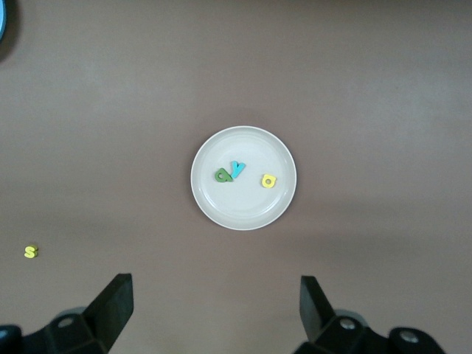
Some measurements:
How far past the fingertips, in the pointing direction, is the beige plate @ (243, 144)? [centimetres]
39.2 centimetres
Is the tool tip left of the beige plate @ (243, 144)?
Yes
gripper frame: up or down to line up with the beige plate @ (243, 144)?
Up
